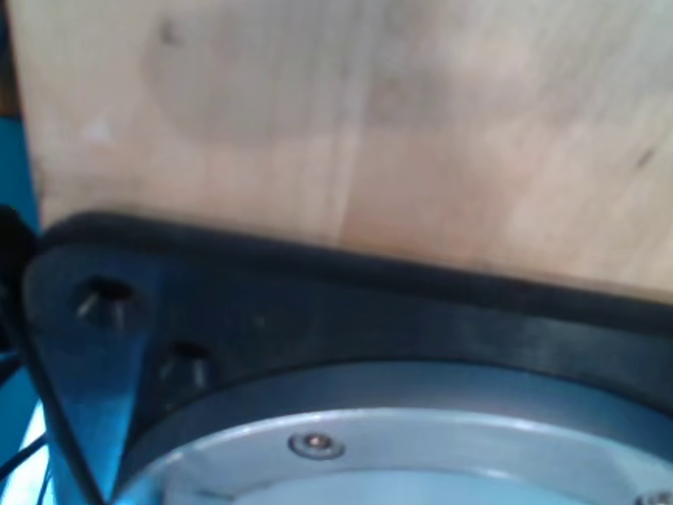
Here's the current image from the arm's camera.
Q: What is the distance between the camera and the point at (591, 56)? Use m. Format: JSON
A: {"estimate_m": 0.110}
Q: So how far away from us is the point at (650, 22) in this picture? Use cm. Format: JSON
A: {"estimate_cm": 10.6}
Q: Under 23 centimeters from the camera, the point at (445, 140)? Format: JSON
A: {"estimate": true}
